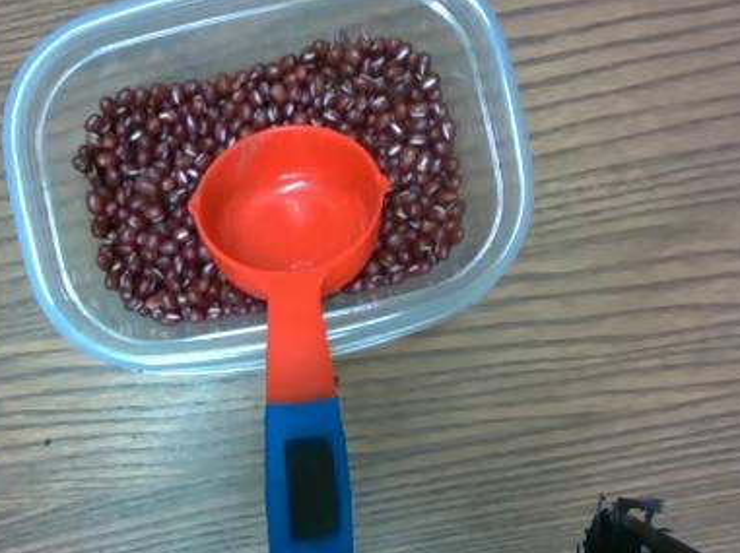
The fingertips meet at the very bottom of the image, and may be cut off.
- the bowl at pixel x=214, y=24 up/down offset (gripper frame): 3 inches up
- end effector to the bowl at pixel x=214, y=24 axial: 6 inches
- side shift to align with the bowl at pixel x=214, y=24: 1 inch to the left
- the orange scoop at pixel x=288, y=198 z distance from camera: 9 inches
